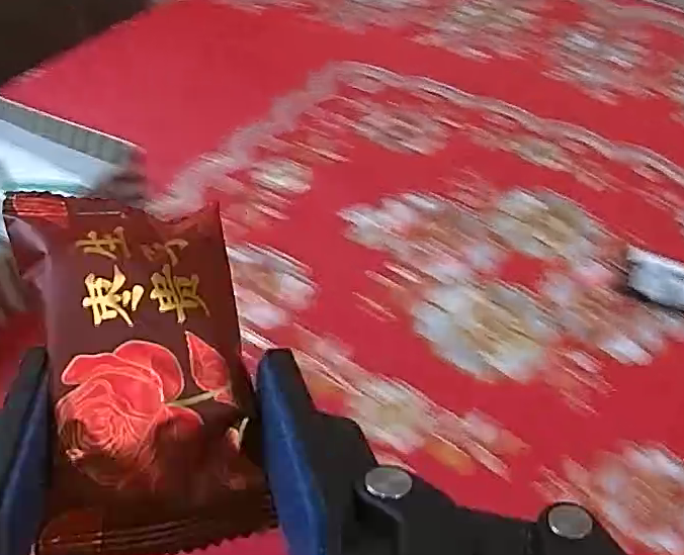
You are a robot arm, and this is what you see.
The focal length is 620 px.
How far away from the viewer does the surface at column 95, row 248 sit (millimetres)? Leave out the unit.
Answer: 109
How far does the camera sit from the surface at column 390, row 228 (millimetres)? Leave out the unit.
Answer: 308
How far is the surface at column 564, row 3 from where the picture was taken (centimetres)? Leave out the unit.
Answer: 52.5
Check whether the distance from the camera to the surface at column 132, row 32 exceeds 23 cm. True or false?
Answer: True.
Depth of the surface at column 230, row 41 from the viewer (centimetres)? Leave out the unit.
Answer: 46.4
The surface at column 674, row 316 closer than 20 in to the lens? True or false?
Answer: True.
